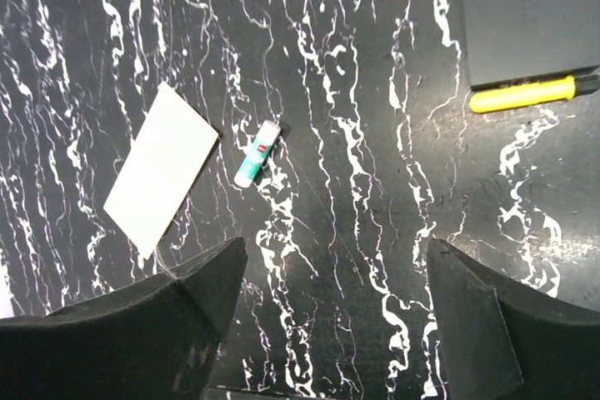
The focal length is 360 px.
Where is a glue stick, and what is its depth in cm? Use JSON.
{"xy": [269, 131], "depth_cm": 39.8}
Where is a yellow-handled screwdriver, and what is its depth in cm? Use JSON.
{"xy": [542, 92], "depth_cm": 30.3}
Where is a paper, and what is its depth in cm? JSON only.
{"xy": [176, 137], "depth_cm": 46.4}
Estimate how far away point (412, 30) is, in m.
0.348
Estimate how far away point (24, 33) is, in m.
0.539
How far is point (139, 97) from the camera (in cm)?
47.9
